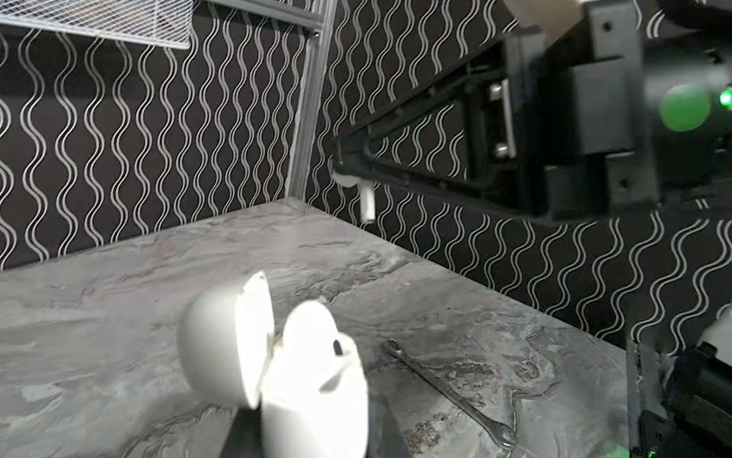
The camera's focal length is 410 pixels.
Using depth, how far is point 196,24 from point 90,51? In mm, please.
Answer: about 194 mm
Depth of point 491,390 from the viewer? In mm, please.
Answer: about 555 mm
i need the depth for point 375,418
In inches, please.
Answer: about 3.4 in
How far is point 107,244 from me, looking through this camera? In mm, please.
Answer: about 659 mm
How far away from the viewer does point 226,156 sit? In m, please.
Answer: about 0.832 m
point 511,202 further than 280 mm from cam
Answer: no
